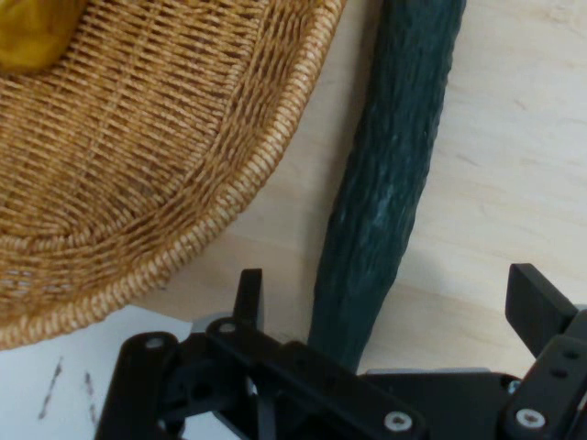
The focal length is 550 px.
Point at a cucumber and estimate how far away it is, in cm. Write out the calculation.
Location: (385, 183)
Opposite edges: (345, 169), (423, 189)
Size in the image = sqrt((423 - 345)**2 + (189 - 169)**2) = 81 px
True size ~ 3.3 cm
Distance = focal length * true size / size in the image = 550 * 3.3 / 81 = 22.4 cm
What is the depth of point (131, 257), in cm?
25.6
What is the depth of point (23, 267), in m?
0.259
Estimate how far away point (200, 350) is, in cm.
13.4
